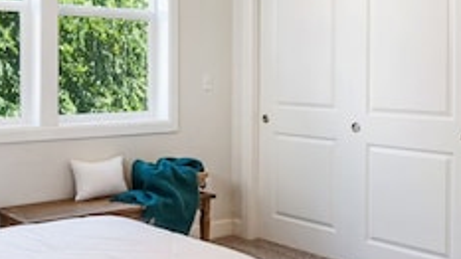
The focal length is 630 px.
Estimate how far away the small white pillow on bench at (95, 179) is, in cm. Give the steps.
Endpoints: (73, 181), (126, 174)
Physical span ≈ 32.6 cm
Span in the image = √((126 - 73)² + (181 - 174)²) = 53 px
Depth = focal length · physical span / span in the image = 630 · 32.6 / 53 = 387.5 cm
